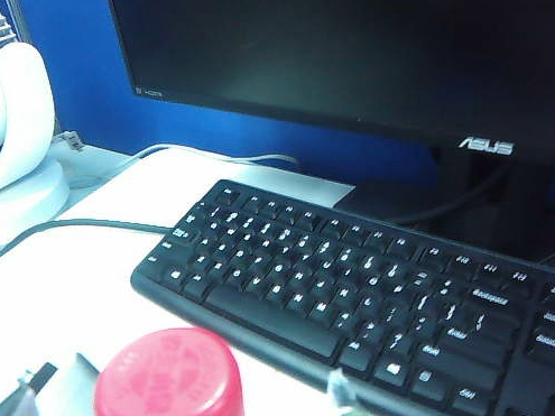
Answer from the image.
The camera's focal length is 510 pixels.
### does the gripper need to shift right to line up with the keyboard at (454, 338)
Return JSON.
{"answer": true}

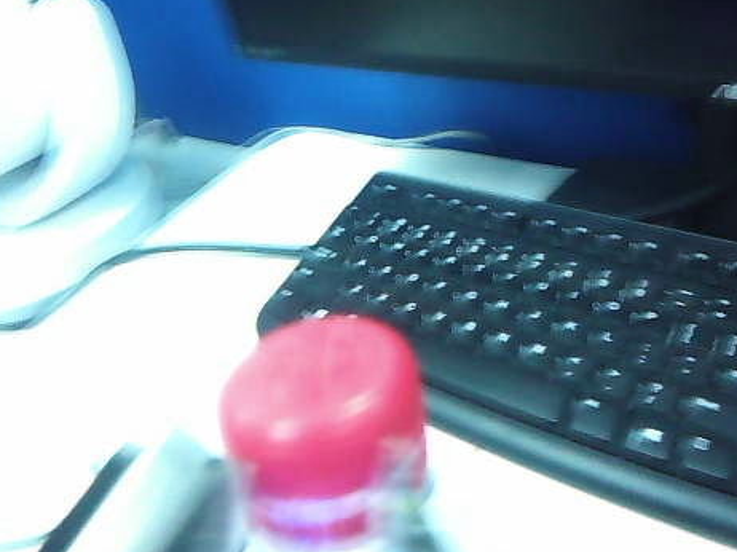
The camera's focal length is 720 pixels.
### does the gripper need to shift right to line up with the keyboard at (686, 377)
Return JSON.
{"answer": true}

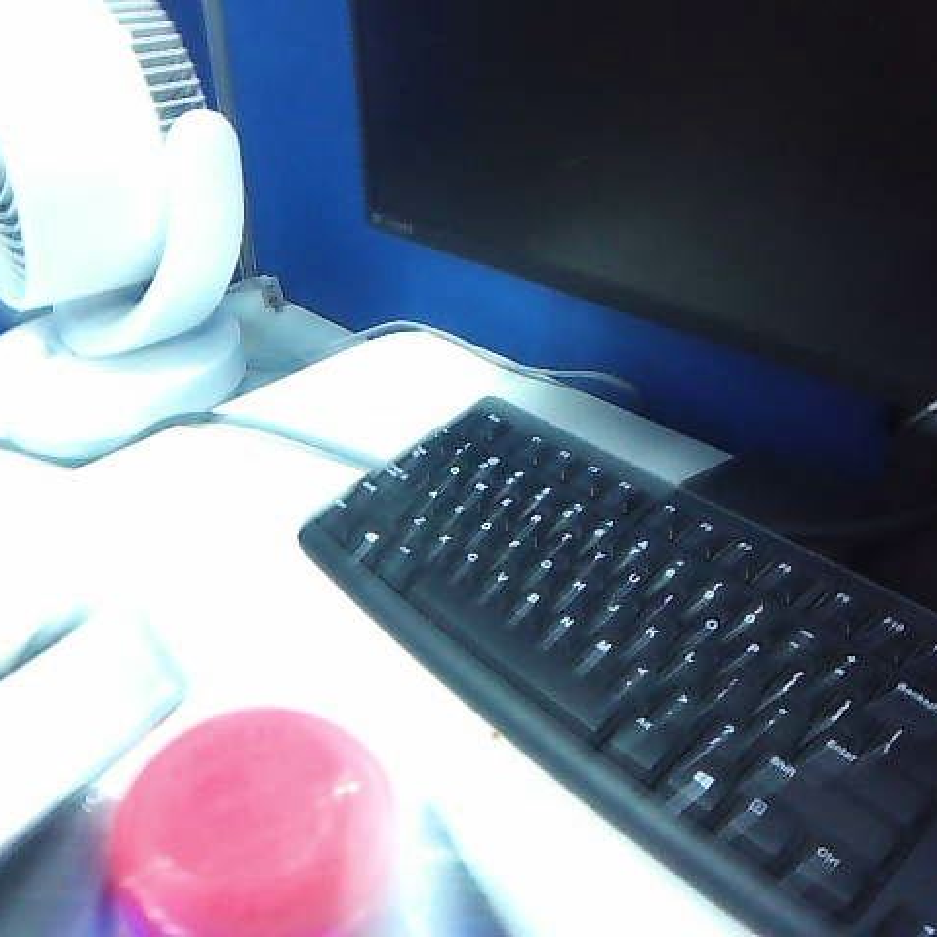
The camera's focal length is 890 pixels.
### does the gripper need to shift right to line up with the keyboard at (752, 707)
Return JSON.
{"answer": true}

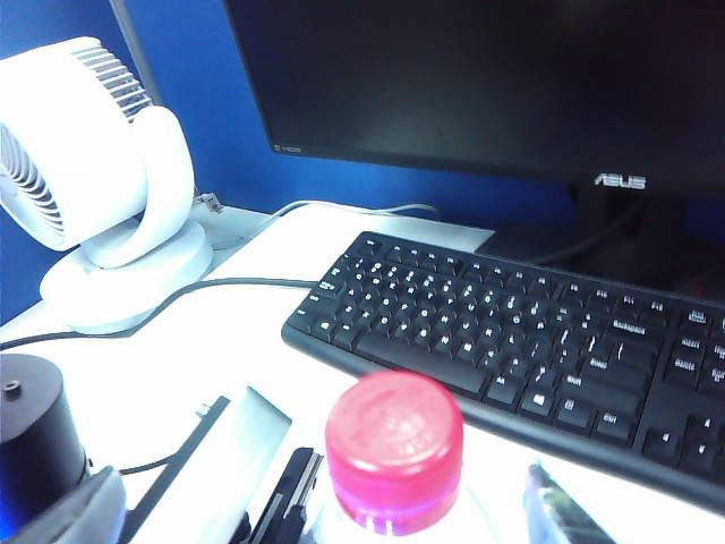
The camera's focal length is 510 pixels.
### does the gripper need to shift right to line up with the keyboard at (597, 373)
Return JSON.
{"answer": true}

